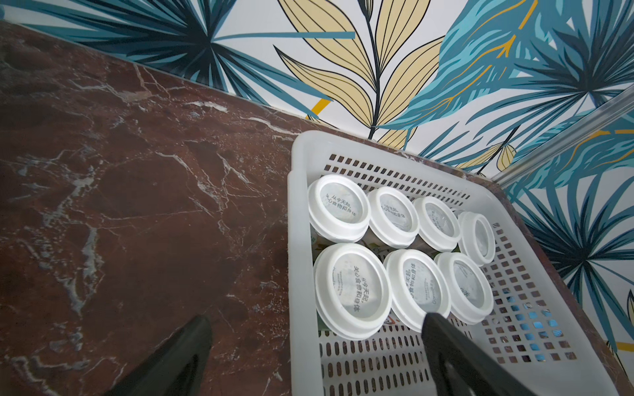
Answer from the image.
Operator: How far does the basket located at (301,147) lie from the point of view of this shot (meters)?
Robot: 0.209 m.
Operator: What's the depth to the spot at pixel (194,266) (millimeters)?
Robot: 215 mm.
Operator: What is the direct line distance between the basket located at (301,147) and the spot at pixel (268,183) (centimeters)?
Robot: 11.4 cm.
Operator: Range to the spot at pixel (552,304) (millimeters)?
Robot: 273 mm.
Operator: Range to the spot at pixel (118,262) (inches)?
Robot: 7.5 in.
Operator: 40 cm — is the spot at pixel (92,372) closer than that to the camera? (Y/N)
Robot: Y.
